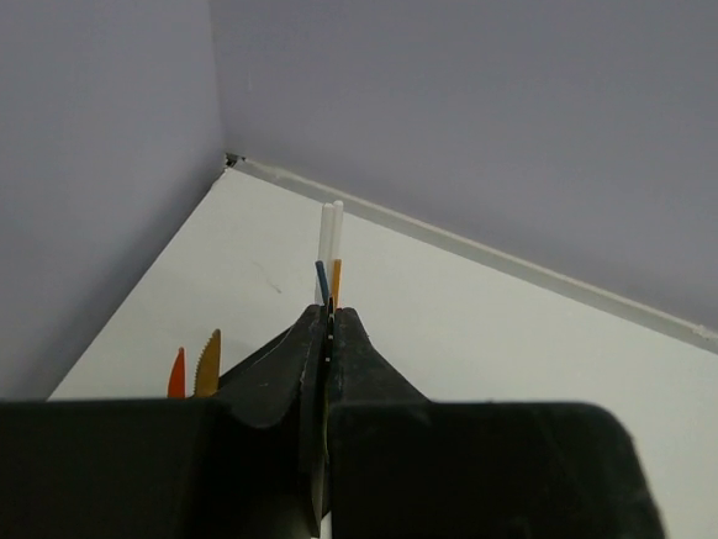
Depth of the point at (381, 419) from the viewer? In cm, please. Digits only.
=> 3.6
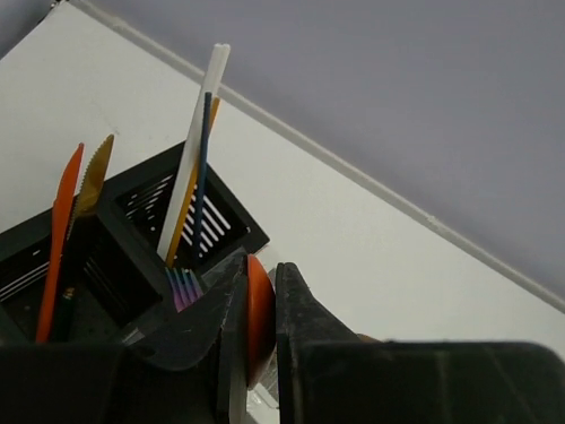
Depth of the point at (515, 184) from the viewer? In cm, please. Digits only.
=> 63.3
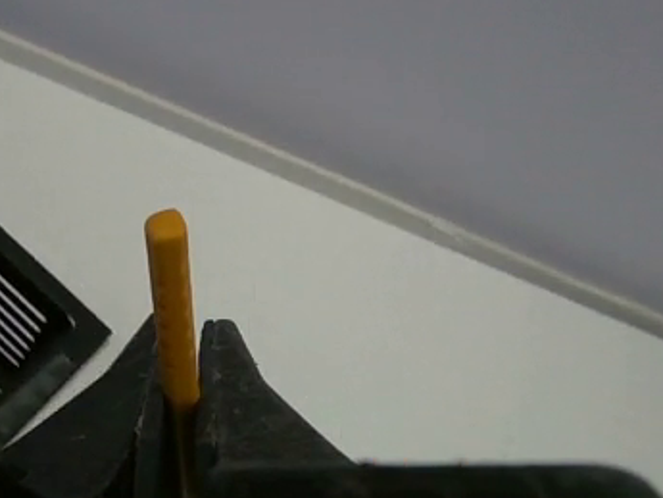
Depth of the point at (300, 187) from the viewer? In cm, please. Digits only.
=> 65.2
